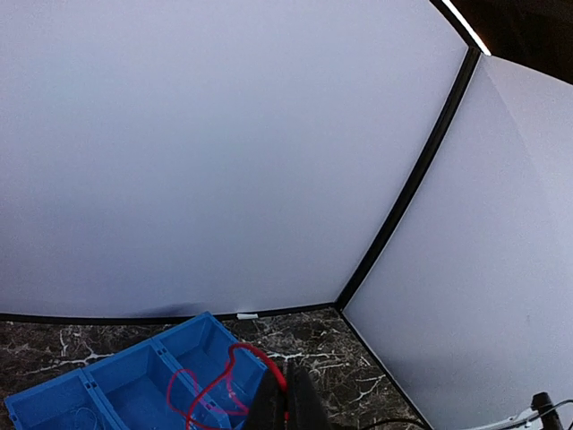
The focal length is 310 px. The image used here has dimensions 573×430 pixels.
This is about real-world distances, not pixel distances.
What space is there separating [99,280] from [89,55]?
0.45m

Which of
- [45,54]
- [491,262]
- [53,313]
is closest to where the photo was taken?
[45,54]

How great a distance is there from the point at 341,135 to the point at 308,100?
5.05 inches

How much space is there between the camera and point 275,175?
64.3cm

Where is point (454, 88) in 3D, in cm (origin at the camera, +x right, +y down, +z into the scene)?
(50.6, -36.9, 73.4)

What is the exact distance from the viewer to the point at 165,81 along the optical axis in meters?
0.44

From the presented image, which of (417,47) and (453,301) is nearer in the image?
(417,47)

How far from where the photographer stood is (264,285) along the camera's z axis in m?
0.83

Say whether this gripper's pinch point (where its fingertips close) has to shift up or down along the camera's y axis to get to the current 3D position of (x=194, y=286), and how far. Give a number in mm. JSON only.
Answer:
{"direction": "down", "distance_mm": 115}

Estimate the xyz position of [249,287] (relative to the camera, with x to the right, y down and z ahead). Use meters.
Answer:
(-0.079, 0.189, 0.805)

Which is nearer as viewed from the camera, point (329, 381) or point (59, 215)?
point (59, 215)

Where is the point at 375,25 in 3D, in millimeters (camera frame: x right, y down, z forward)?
(201, -397, 533)

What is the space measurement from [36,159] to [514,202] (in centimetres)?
101.4

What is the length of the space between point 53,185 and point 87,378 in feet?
1.09

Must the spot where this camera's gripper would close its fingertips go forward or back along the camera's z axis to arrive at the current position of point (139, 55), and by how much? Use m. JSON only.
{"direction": "forward", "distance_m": 0.303}

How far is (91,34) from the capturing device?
0.34 meters

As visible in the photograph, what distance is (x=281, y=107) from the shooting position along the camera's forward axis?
22.07 inches

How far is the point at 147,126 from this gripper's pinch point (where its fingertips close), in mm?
480

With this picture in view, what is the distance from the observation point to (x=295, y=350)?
0.78m

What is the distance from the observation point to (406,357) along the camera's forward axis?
32.52 inches

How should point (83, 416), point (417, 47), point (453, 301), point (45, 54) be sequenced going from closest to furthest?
point (45, 54) → point (83, 416) → point (417, 47) → point (453, 301)

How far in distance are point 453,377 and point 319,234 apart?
1.861 ft

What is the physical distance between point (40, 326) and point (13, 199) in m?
0.30

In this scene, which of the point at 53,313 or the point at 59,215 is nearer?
the point at 59,215

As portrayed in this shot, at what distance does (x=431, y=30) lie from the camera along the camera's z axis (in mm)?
597

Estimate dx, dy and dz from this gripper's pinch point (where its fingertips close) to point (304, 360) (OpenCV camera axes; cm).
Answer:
(6.6, 32.7, 66.0)

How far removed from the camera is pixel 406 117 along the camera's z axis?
0.72 meters
